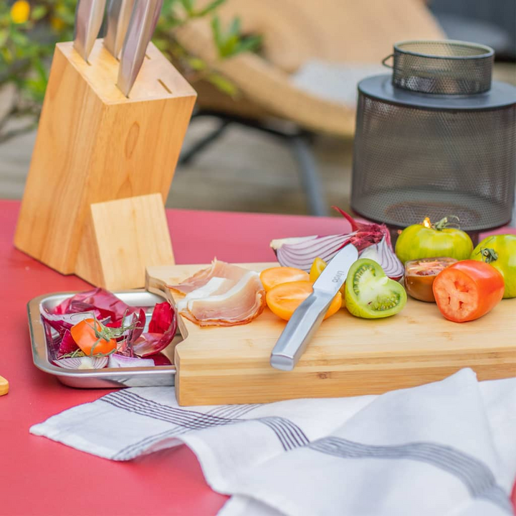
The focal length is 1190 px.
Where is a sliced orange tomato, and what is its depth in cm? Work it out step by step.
Pixel: (294, 298)
Edges: (265, 297), (341, 300)
Size in pixels = sqrt((341 - 265)**2 + (300 - 297)**2) = 76 px
Real size ~ 6.7 cm
Depth = focal length * real size / size in pixels = 1190 * 6.7 / 76 = 104.9 cm
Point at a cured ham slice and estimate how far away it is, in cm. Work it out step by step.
Pixel: (226, 303)
Edges: (180, 314), (264, 294)
Size in pixels = sqrt((264 - 180)**2 + (314 - 294)**2) = 86 px
Real size ~ 7.6 cm
Depth = focal length * real size / size in pixels = 1190 * 7.6 / 86 = 105.2 cm
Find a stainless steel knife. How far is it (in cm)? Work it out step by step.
Pixel: (312, 311)
Edges: (276, 368), (353, 245)
Size in pixels = sqrt((353 - 276)**2 + (368 - 245)**2) = 145 px
Real size ~ 12.2 cm
Depth = focal length * real size / size in pixels = 1190 * 12.2 / 145 = 100.1 cm
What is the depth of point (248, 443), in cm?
91.5
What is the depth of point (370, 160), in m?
1.320
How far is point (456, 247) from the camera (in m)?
1.137
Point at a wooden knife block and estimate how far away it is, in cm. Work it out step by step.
Pixel: (102, 164)
Edges: (74, 271), (150, 44)
Size in pixels = sqrt((150 - 74)**2 + (271 - 44)**2) = 239 px
Real size ~ 24.8 cm
Depth = focal length * real size / size in pixels = 1190 * 24.8 / 239 = 123.5 cm
